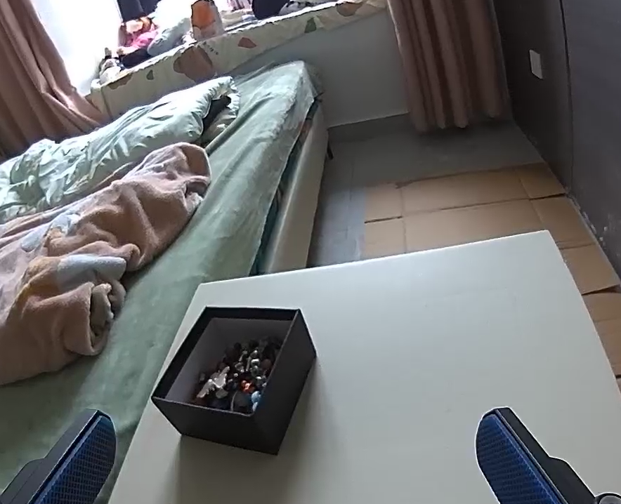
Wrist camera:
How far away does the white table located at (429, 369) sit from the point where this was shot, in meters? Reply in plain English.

Around 0.353 meters.

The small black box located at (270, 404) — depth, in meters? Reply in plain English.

Depth: 0.318 meters.

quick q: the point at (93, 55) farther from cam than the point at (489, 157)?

yes

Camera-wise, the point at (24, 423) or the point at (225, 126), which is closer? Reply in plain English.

Should be the point at (24, 423).

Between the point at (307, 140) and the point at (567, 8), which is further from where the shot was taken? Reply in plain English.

The point at (307, 140) is further.

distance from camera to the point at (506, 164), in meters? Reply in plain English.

About 1.445 meters from the camera.

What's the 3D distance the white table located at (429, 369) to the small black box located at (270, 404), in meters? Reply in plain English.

It's about 0.140 meters.

